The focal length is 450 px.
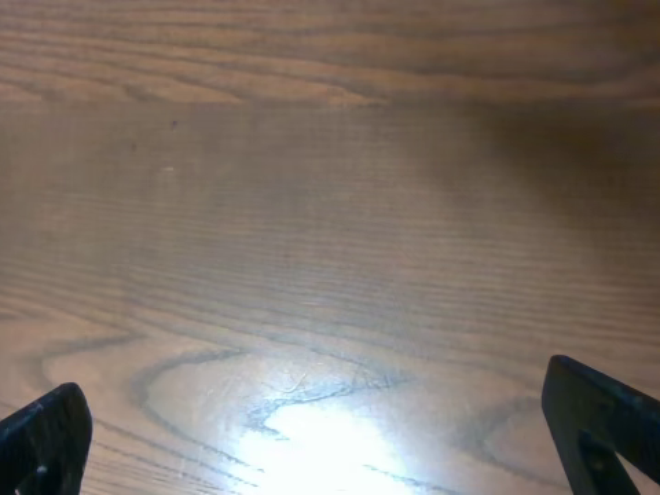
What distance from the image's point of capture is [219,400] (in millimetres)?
312

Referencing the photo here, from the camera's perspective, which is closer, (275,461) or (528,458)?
(528,458)

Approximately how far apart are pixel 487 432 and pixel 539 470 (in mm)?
35

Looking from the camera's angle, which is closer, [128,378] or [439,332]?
[439,332]

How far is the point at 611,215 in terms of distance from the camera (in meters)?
0.28

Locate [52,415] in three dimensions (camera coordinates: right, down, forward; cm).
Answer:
(-5.1, 3.1, 7.8)

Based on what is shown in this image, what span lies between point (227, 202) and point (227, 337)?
0.10 metres

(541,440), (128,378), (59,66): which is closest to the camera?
(541,440)

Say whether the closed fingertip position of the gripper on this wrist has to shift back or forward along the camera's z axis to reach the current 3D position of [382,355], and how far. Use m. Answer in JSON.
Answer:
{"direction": "forward", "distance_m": 0.199}

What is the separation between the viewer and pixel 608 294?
0.894 ft

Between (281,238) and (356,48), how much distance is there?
0.468 feet

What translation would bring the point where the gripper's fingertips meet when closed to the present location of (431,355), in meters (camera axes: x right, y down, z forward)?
(0.070, 0.034, 0.193)

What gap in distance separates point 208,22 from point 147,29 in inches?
2.08

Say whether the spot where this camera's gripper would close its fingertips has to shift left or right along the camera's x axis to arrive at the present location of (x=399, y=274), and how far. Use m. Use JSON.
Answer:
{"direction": "right", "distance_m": 0.051}

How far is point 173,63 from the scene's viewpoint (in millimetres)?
338

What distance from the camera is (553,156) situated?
284 mm

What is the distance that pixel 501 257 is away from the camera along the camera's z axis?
0.935 feet

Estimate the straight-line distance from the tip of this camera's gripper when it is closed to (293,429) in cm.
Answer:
22.5

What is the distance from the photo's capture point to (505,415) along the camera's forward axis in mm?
278

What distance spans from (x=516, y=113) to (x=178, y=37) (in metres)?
0.25

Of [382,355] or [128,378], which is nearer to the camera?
[382,355]

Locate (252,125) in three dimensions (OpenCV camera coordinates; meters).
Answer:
(-0.057, -0.089, 0.322)

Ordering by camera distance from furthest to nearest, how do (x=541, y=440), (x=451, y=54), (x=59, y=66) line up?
(x=59, y=66)
(x=451, y=54)
(x=541, y=440)

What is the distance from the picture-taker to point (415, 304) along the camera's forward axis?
11.51 inches

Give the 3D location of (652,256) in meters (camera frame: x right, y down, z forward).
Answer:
(0.187, 0.005, 0.270)

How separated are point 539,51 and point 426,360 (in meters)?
0.21

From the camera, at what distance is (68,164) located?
35.0 cm
